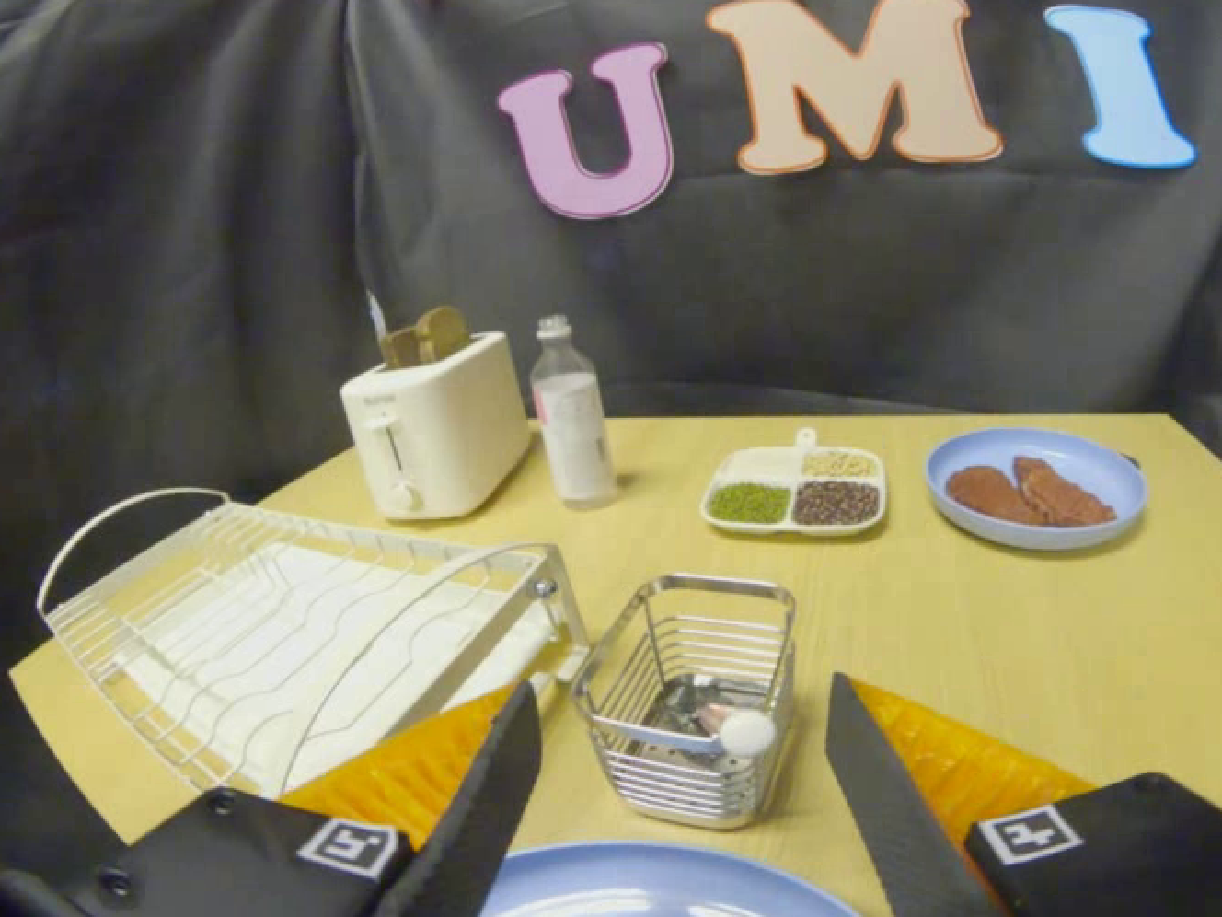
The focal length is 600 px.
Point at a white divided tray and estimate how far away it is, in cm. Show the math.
Pixel: (777, 468)
Edges: (709, 481), (886, 481)
Apparent size = 886 - 709 = 177 px
Physical size ≈ 15.8 cm
Depth = focal length · physical size / apparent size = 600 · 15.8 / 177 = 53.6 cm
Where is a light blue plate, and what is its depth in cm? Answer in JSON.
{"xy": [1081, 459], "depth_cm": 45.8}
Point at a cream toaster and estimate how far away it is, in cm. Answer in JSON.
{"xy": [433, 413], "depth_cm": 52.4}
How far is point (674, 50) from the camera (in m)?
0.666
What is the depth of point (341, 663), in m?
0.355
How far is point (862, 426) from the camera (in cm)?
62.4
